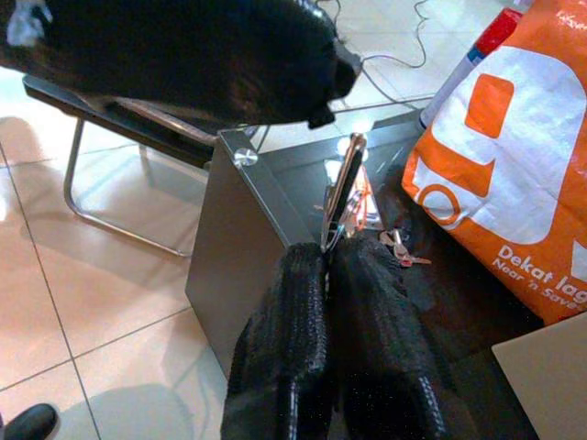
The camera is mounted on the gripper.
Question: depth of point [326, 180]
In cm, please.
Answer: 48.0 centimetres.

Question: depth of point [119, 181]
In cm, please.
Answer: 102.9 centimetres.

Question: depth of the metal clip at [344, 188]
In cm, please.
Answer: 8.8 centimetres.

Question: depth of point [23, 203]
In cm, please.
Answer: 91.3 centimetres.

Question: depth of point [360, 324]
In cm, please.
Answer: 6.4 centimetres.

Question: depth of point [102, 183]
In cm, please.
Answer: 100.8 centimetres.

